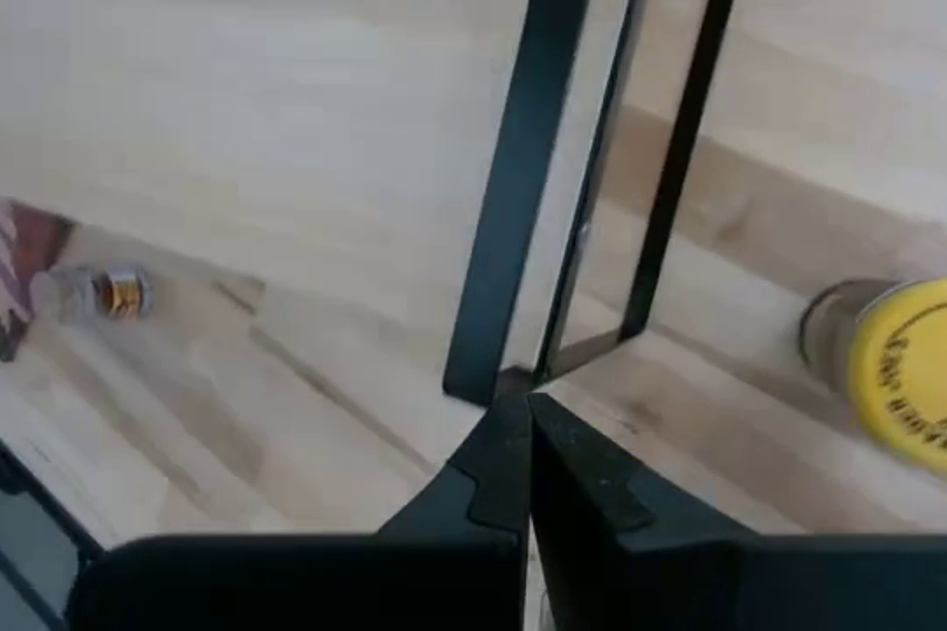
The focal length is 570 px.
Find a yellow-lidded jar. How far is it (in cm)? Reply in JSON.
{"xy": [940, 372], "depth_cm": 13.4}
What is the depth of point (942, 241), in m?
0.22
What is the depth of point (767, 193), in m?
0.24
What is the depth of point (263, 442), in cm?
36.9
